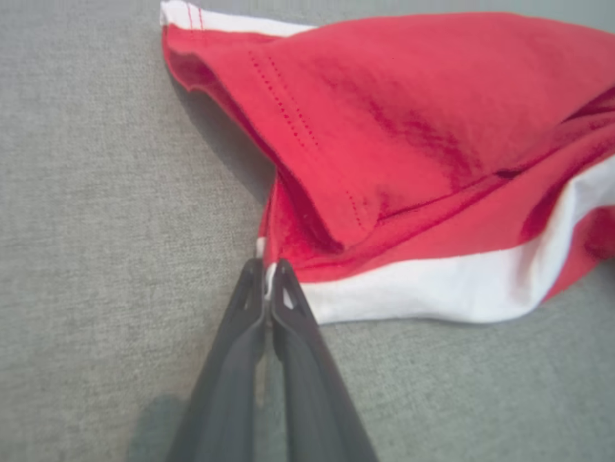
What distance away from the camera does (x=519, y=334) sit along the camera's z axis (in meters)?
0.14

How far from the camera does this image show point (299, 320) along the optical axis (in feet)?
0.25

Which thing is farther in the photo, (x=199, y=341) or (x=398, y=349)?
(x=398, y=349)

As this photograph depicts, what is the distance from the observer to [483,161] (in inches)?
5.16

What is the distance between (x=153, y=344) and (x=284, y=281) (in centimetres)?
4.4

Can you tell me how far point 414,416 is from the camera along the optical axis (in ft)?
0.35

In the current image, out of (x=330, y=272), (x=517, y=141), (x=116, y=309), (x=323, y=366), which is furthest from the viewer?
(x=517, y=141)

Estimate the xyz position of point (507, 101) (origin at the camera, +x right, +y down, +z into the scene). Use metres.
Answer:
(0.077, -0.050, 0.131)

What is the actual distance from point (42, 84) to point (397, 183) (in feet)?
0.48

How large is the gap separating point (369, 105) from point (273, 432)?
0.366 feet

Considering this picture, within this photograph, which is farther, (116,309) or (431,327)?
(431,327)

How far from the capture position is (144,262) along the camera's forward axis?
98 millimetres

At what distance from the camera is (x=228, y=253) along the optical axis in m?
0.11

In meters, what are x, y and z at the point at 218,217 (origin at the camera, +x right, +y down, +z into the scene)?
(-0.033, -0.005, 0.114)

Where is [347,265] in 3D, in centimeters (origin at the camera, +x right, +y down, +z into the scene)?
(1.4, 1.2, 11.3)

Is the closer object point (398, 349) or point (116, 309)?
point (116, 309)

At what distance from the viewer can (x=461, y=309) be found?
0.12 m

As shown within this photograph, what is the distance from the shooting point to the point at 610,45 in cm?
15.2

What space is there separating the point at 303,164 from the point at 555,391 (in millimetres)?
138

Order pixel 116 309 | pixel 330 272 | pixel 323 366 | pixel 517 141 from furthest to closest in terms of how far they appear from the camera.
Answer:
pixel 517 141 > pixel 330 272 > pixel 116 309 > pixel 323 366

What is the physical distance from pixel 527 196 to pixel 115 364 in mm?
162

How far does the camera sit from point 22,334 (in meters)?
0.08
